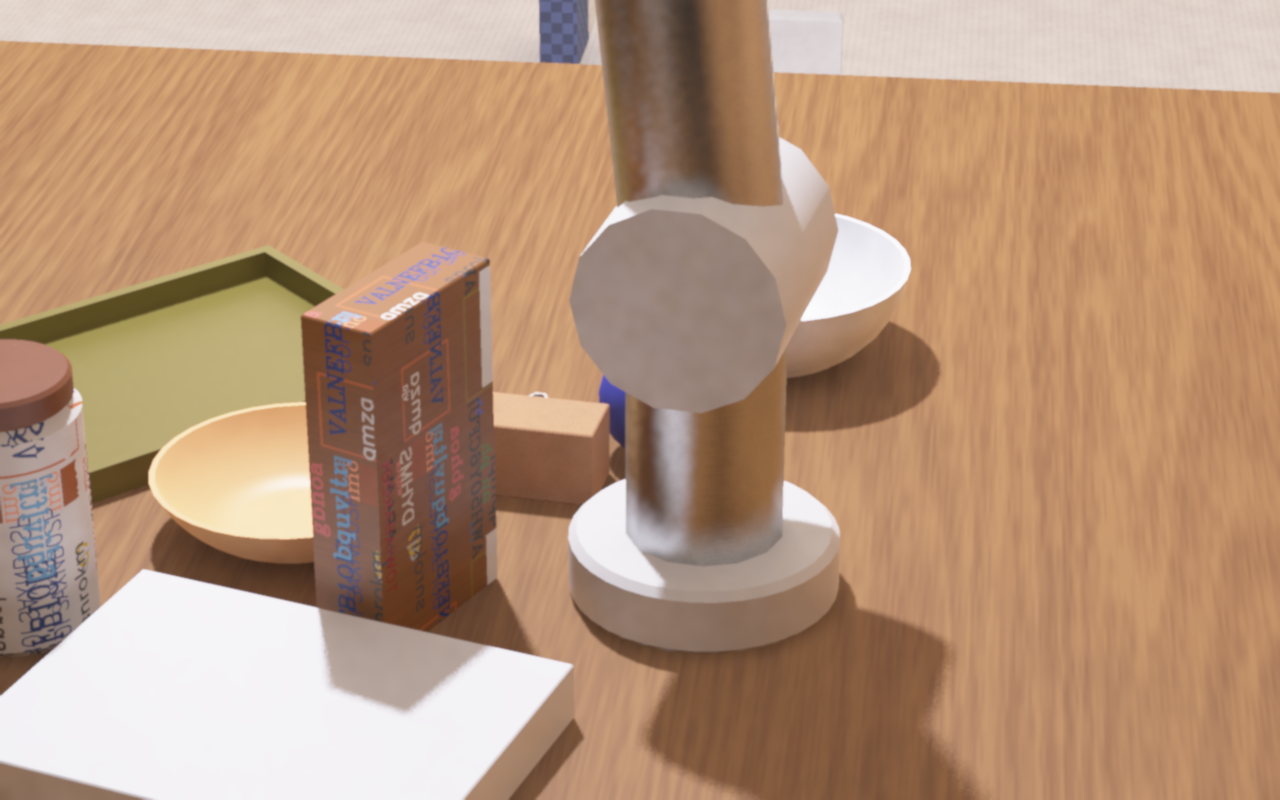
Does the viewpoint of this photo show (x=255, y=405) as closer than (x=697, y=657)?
No

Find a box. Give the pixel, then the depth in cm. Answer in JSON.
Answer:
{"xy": [403, 439], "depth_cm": 140.2}

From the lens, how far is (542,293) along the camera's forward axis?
1.816 meters

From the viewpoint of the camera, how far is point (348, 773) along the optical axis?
4.273 ft

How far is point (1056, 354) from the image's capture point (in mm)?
1741

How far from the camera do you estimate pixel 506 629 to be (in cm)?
146.7

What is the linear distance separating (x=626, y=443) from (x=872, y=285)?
34.2 centimetres

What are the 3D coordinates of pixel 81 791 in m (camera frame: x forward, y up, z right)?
(1.300, -0.169, -0.241)

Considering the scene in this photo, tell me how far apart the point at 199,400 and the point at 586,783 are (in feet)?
1.429

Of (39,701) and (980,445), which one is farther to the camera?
(980,445)

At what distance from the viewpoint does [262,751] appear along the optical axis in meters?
1.318

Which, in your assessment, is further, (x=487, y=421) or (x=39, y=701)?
(x=487, y=421)

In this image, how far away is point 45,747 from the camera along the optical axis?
1.321 m

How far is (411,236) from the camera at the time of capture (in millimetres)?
1892

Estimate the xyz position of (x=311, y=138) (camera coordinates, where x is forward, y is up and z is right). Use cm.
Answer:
(204.0, 17.7, -22.3)

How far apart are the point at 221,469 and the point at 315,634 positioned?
20.2 cm

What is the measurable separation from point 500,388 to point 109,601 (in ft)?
1.102

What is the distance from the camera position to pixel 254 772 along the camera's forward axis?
4.276 ft
